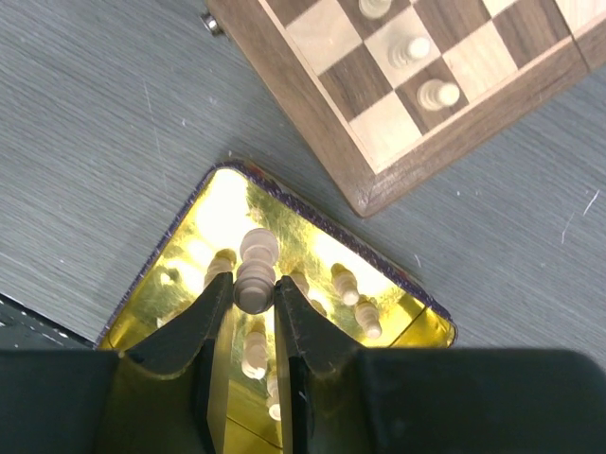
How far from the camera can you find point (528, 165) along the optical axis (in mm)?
274

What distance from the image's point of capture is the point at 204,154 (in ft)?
0.847

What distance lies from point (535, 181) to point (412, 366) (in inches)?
11.15

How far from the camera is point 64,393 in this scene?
0.097 ft

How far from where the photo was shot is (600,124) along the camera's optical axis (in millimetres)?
270

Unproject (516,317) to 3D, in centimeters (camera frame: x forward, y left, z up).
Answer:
(30.3, -14.9, -6.4)

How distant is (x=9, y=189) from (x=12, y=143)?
31mm

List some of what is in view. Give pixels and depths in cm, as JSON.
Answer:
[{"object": "gold tray", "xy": [228, 200], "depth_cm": 26.3}]

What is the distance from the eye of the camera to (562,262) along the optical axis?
11.56 inches

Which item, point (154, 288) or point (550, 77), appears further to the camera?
point (154, 288)

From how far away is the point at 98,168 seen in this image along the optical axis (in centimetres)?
25.5

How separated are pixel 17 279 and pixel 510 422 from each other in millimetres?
325

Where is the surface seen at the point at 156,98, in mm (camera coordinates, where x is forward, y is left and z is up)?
(247, 91, 80)

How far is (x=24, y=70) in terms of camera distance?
23.7cm

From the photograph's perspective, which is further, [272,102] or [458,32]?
[272,102]

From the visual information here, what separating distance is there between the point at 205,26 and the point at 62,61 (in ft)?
0.300

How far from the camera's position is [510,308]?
0.301m
